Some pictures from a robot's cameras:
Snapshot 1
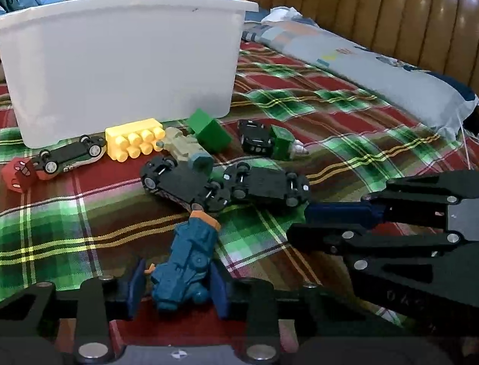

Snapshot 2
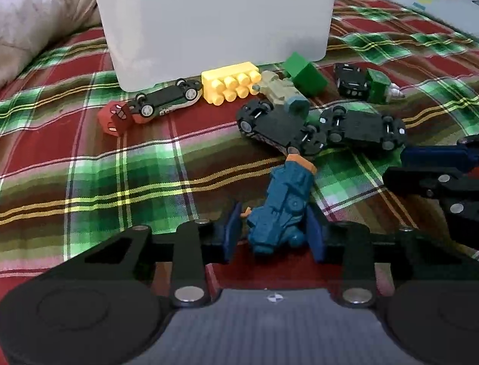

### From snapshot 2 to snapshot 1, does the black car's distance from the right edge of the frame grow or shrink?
Grow

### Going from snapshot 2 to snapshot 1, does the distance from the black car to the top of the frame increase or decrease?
Increase

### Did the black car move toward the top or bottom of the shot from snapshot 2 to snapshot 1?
Bottom

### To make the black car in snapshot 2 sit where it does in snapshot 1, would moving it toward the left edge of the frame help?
Yes

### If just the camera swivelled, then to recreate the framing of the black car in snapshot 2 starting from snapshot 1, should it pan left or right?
Left

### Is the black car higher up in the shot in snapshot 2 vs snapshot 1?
Yes

